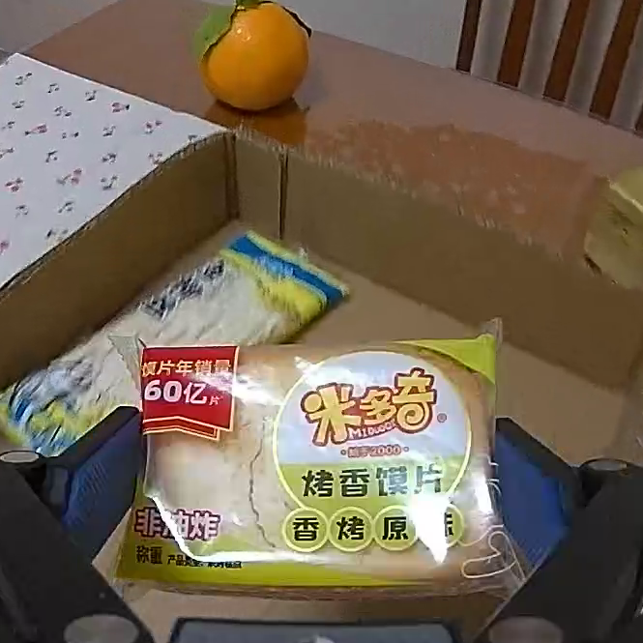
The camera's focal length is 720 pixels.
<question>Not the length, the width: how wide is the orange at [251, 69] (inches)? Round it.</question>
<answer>3 in</answer>
